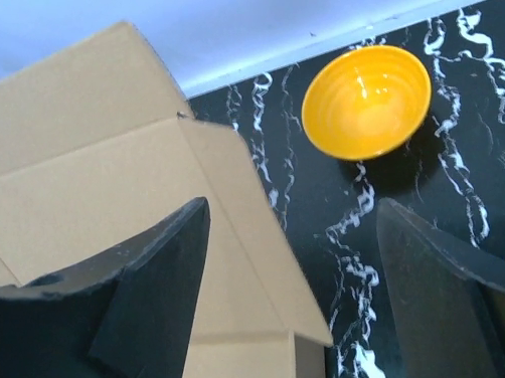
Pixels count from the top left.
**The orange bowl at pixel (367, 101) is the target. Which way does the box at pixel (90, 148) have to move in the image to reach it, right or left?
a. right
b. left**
a

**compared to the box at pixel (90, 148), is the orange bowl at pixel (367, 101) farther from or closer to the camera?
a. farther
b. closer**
a

